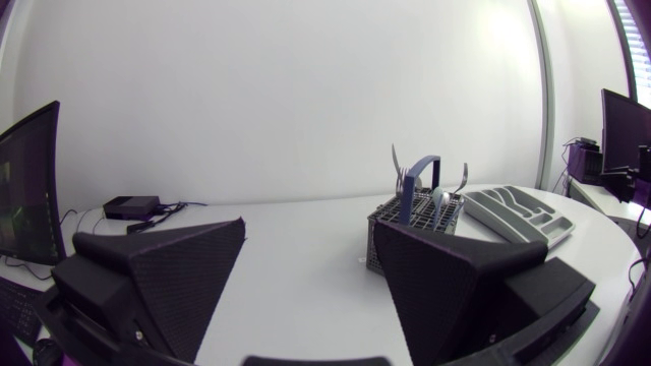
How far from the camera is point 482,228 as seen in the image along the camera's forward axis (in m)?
0.508

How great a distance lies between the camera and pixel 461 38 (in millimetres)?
744

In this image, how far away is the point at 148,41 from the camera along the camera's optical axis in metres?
0.631

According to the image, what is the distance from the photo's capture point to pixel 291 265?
454 mm

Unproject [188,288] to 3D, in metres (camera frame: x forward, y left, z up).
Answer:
(0.056, 0.039, -0.038)

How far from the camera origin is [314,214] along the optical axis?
71.0 cm

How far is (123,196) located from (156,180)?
0.184m

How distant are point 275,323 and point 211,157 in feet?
2.066

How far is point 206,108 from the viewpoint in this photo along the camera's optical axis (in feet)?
2.385

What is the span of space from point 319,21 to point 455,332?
85.4 centimetres

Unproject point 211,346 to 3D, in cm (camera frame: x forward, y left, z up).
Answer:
(23.5, 15.4, -26.5)

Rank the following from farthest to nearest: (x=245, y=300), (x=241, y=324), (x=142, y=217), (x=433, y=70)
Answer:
(x=433, y=70) → (x=142, y=217) → (x=245, y=300) → (x=241, y=324)

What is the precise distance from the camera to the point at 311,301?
348 mm

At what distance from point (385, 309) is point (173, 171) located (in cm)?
82.5

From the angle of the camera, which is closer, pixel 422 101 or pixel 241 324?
pixel 241 324

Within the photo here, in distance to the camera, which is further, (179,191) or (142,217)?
(179,191)

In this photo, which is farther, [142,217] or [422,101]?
[422,101]

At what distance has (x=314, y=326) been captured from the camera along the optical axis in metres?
0.291

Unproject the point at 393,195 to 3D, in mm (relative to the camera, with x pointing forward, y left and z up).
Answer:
(830, -290, -112)

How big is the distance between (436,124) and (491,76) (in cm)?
43.5

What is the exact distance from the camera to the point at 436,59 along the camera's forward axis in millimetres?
760

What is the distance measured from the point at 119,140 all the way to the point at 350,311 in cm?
102.3

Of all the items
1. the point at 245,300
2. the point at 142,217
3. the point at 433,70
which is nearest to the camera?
the point at 245,300
